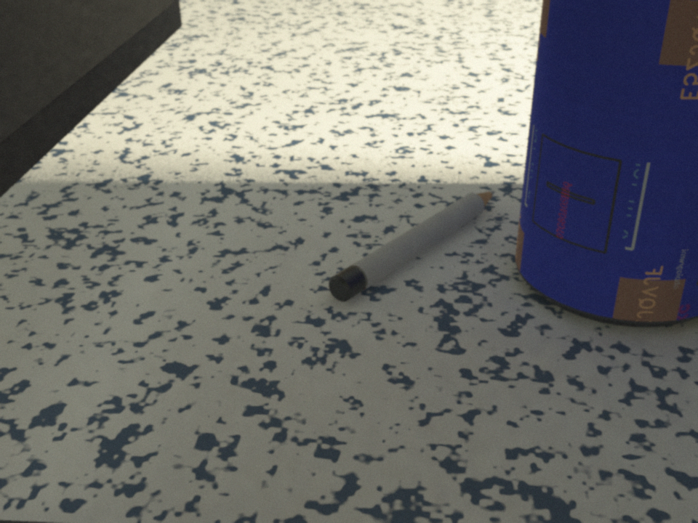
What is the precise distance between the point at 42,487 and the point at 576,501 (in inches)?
5.25

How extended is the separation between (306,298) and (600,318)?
0.325 ft

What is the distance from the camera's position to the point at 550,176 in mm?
255

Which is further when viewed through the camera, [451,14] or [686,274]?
[451,14]

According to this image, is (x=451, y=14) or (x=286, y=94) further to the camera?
(x=451, y=14)

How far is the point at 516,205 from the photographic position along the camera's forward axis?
1.131ft

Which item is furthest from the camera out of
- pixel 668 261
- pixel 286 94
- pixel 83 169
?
pixel 286 94

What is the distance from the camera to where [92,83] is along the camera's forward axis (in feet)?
0.741

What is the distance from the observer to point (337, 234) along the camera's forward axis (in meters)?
0.323

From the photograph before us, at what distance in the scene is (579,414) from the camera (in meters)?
0.225

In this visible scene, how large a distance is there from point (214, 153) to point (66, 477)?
8.85 inches

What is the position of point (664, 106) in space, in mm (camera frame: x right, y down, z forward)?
(88, -43, 223)

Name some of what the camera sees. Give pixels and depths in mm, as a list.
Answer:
- pen (406,246): 295 mm

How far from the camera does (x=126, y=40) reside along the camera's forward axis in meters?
0.252

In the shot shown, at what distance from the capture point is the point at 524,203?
0.276m

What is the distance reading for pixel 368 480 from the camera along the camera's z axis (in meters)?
0.203

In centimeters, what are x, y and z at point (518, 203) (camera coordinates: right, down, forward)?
(7.3, -2.5, 34.7)

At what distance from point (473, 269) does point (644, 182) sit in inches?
3.11
